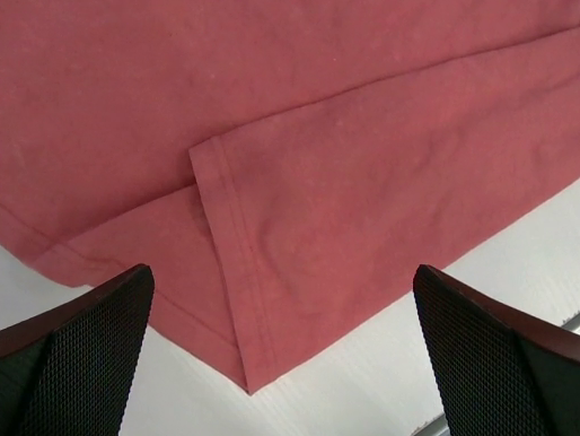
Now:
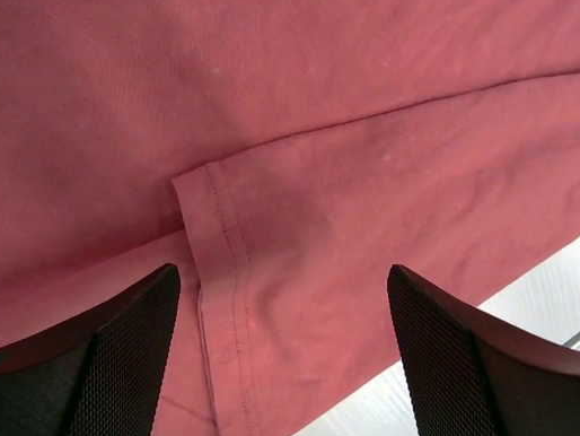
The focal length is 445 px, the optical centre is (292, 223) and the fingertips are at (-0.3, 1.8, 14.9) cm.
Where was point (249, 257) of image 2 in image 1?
[244, 204]
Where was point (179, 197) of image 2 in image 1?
[193, 160]
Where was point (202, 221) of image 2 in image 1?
[208, 178]
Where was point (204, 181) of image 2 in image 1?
[209, 149]
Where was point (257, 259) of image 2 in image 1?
[251, 206]
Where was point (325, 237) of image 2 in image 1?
[304, 190]
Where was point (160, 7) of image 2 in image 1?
[175, 42]
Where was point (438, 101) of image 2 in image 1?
[382, 80]
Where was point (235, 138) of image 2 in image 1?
[229, 119]
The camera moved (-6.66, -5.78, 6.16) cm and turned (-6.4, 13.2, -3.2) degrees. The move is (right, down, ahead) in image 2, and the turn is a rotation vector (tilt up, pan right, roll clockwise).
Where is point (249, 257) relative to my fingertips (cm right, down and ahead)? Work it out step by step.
Match in image 1: (244, 204)
Lens distortion: small
Corrected for the turn = (244, 204) rotated by (6.4, -13.2, 3.2) degrees = (137, 145)
Parallax in x = 137 - 249 = -112 px
Pixels from centre = 137 - 292 = -155 px
Depth = (focal length * move right - pixels from centre * move ahead) / parallax = (445 * (-6.66) - (-155) * 6.16) / (-112) = (-2963.7 - (-954.8)) / (-112) = -2008.9 / (-112) = 17.9 cm
Right of the camera = (x - centre x) * depth / focal length = (249 - 292) * 17.9 / 445 = -1.7 cm
Down from the camera = (y - centre y) * depth / focal length = (257 - 223) * 17.9 / 445 = 1.4 cm
Offset = (right, down, depth) - fingertips = (-1.7, 1.4, 17.9) - (-0.3, 1.8, 14.9) = (-1.4, -0.4, 3.0) cm
Would the fingertips close on that exact spot? no
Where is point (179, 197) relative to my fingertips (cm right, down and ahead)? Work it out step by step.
Match in image 1: (193, 160)
Lens distortion: small
Corrected for the turn = (193, 160) rotated by (6.4, -13.2, 3.2) degrees = (79, 91)
Parallax in y = 91 - 197 = -106 px
Pixels from centre = 91 - 223 = -132 px
Depth = (focal length * move down - pixels from centre * move ahead) / parallax = (445 * (-5.78) - (-132) * 6.16) / (-106) = (-2572.1 - (-813.12)) / (-106) = -1758.98 / (-106) = 16.6 cm
Right of the camera = (x - centre x) * depth / focal length = (179 - 292) * 16.6 / 445 = -4.2 cm
Down from the camera = (y - centre y) * depth / focal length = (197 - 223) * 16.6 / 445 = -1.0 cm
Offset = (right, down, depth) - fingertips = (-4.2, -1.0, 16.6) - (-0.3, 1.8, 14.9) = (-3.9, -2.8, 1.7) cm
Would the fingertips close on that exact spot? no
